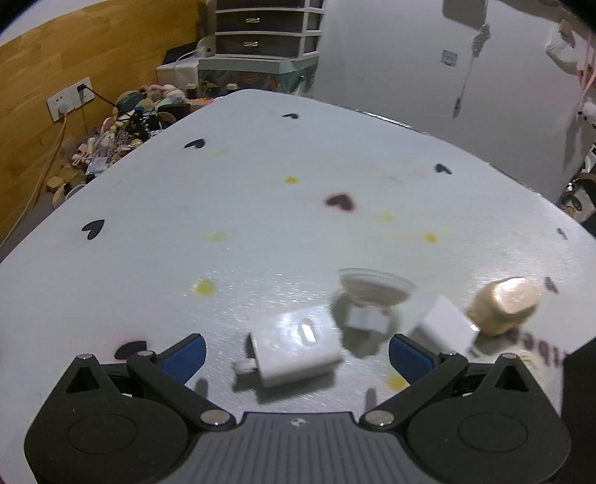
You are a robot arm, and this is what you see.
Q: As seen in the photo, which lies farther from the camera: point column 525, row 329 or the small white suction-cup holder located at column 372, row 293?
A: point column 525, row 329
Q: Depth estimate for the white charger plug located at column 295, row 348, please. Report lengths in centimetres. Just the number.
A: 16.0
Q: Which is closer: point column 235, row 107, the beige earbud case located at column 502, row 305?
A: beige earbud case located at column 502, row 305
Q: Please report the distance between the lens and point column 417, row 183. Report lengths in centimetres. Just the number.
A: 31.8
